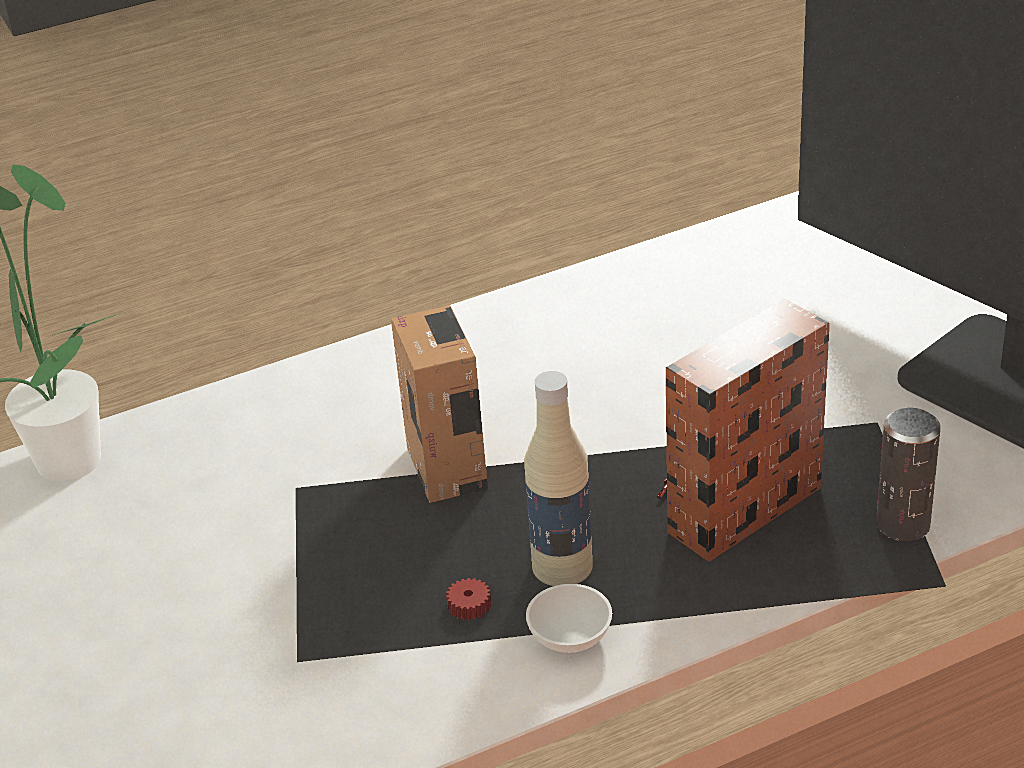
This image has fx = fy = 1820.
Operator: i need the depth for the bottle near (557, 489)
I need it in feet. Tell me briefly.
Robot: 5.6 feet, roughly.
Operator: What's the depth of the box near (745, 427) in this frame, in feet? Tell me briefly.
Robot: Estimated at 5.7 feet.
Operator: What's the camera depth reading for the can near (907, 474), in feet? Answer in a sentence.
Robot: I'd estimate 5.7 feet.
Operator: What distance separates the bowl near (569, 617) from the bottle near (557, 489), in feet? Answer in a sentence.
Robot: They're about 0.4 feet apart.
